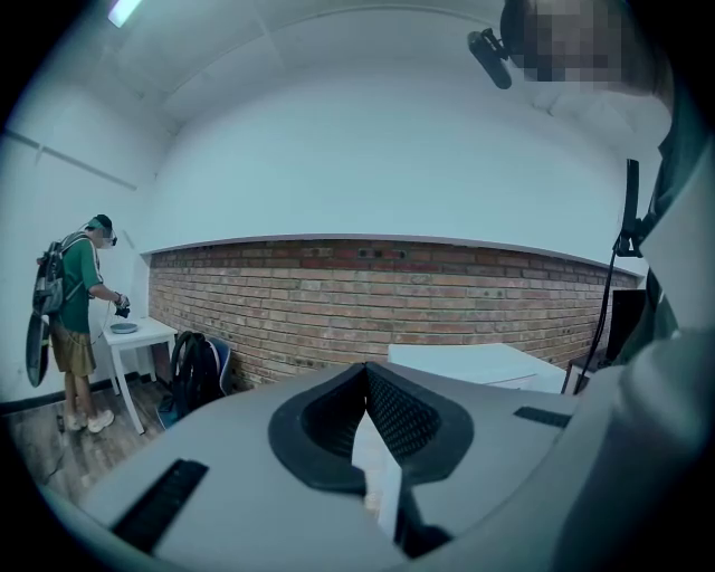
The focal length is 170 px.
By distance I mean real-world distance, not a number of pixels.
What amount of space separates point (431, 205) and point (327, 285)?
0.626m

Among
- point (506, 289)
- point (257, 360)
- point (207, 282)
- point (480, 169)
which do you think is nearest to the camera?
point (480, 169)

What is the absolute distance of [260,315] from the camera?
0.892 m

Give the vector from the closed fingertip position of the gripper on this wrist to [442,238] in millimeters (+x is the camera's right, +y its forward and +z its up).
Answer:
(351, 568, 248)

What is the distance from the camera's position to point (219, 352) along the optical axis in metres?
0.812

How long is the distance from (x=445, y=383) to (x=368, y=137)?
1044 mm

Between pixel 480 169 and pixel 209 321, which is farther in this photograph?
pixel 209 321

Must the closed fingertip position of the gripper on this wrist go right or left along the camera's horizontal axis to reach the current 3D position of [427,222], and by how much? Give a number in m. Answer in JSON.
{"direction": "right", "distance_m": 0.280}

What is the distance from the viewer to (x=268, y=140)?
2.613ft

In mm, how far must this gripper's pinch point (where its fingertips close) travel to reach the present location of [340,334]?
758

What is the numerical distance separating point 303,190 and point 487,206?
0.891 meters

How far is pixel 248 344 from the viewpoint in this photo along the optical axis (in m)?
0.893

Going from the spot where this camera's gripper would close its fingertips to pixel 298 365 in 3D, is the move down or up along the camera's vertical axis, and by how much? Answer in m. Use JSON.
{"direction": "down", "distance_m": 0.404}

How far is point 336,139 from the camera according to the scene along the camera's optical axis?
2.437 feet

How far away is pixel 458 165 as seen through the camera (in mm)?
671

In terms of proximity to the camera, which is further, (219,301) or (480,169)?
(219,301)

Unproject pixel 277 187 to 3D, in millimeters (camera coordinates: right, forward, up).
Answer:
(-431, 762, 503)

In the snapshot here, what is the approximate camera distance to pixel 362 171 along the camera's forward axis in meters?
0.718

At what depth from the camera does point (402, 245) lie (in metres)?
0.819

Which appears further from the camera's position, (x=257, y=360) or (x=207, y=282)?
(x=207, y=282)

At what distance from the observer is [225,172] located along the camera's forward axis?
82.2cm

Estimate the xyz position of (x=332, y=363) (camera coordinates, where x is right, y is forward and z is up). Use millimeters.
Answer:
(-146, 828, -421)

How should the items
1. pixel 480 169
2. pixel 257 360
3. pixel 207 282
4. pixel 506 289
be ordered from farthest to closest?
pixel 207 282 → pixel 257 360 → pixel 506 289 → pixel 480 169

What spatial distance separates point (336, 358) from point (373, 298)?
1.191 ft

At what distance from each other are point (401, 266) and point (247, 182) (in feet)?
3.264

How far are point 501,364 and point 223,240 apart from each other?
1.327 metres

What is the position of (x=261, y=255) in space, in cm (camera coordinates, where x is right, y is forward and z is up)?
(-58.0, 91.1, 16.6)
